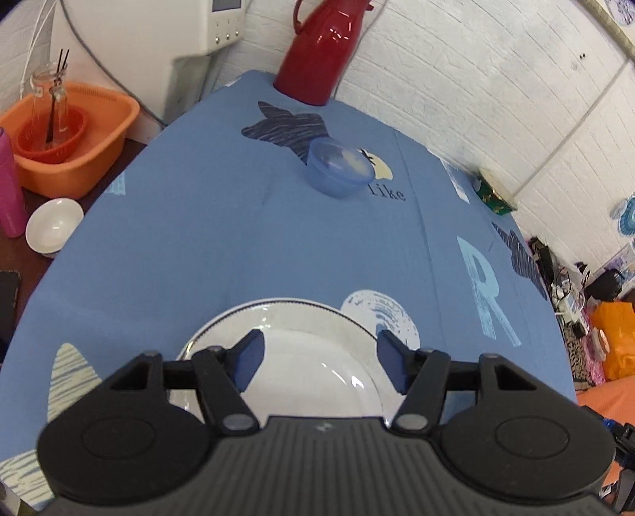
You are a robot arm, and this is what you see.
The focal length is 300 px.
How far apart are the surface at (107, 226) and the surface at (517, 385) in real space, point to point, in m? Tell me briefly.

Roughly 0.322 m.

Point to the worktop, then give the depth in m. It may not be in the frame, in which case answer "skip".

(198, 222), 0.282 m

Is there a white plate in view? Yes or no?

Yes.

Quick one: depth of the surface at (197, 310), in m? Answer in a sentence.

It's roughly 0.230 m from the lens.

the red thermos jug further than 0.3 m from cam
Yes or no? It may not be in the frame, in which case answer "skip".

Yes.

